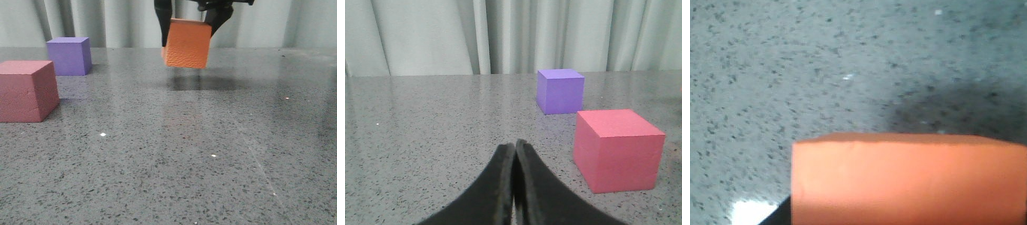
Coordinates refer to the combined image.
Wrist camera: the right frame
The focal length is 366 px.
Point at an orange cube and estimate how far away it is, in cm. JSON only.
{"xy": [910, 209], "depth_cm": 8.2}
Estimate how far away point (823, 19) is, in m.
0.202
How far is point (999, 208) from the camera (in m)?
0.084
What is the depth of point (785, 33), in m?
0.202
